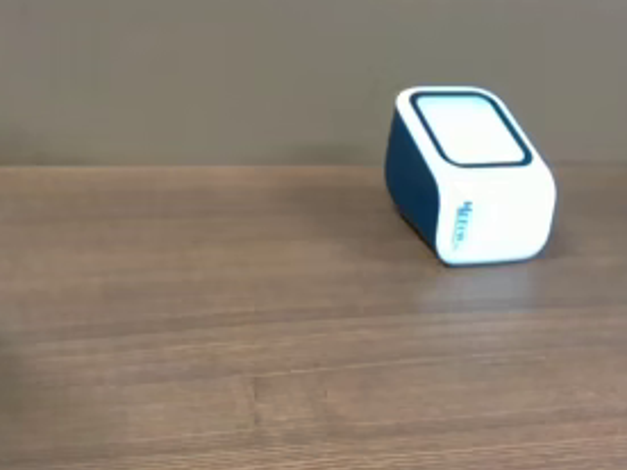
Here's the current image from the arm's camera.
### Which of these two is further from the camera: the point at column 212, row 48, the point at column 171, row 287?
point at column 212, row 48

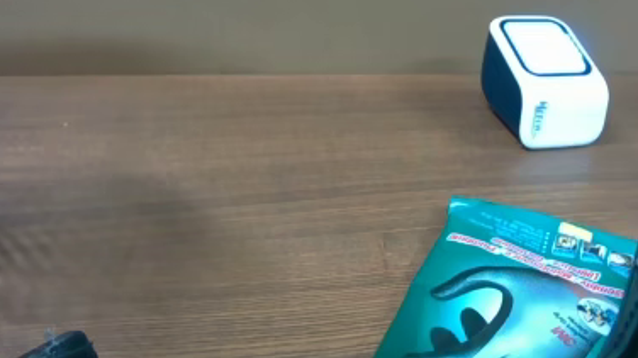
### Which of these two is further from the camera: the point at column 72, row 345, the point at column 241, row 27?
point at column 241, row 27

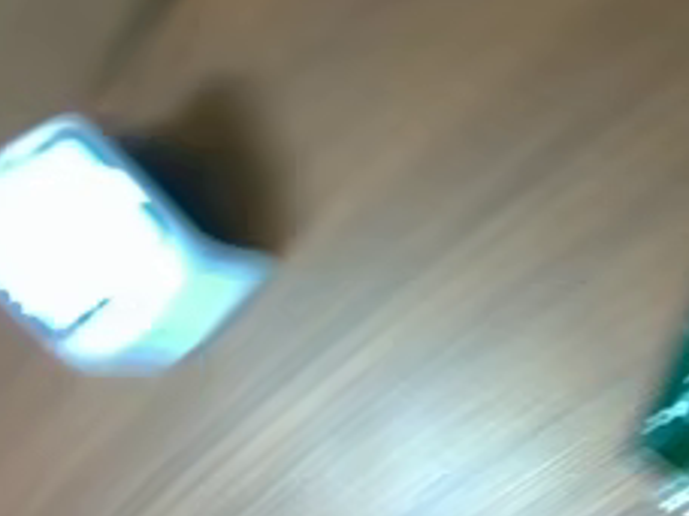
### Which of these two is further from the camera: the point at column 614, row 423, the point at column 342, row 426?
point at column 342, row 426

